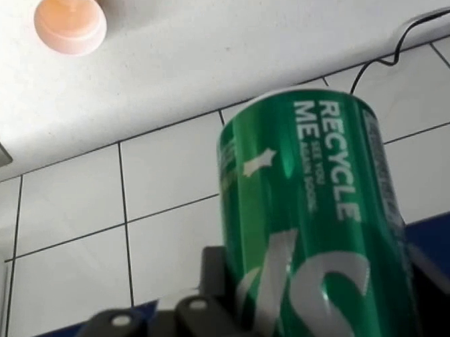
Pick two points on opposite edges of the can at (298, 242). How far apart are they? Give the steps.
Actual size ≈ 5.2 cm
Edge pixels: (227, 255), (404, 223)
Size in pixels = √((404 − 227)² + (255 − 223)²) = 180 px
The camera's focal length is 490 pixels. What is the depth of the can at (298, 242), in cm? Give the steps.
Depth = focal length × actual size ÷ size in pixels = 490 × 5.2 ÷ 180 = 14.2 cm
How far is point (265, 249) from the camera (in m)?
0.134
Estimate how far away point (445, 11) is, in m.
0.854
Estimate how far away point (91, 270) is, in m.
0.778
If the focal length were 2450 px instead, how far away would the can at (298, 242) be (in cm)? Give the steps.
Depth = focal length × actual size ÷ size in pixels = 2450 × 5.2 ÷ 180 = 70.8 cm
